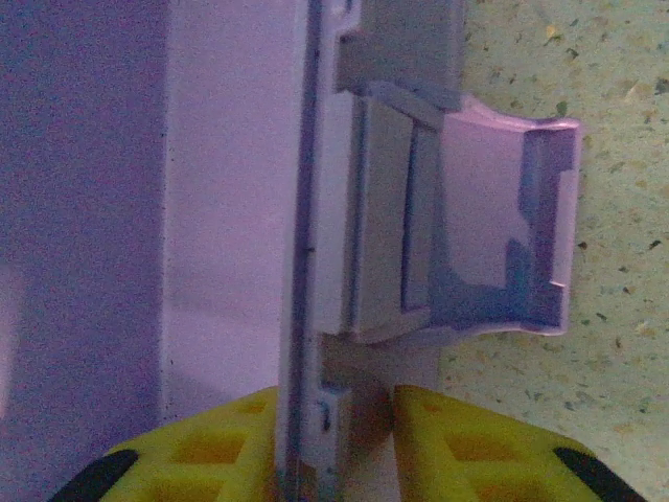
What is the remaining forward travel for the fingers to reach the purple latch located at <502, 241>? Measure in m. Round it. Use a full sentence. Answer: The gripper's remaining advance to be level with the purple latch located at <502, 241> is 0.03 meters.
For alignment with the purple latch located at <502, 241>, how should the TCP move sideways and vertically in the tool frame? Measure in m. Round it. Use a full sentence. Answer: For the TCP to aim directly at the purple latch located at <502, 241>, the required in-plane correction is 0.04 meters to the right and 0.03 meters up.
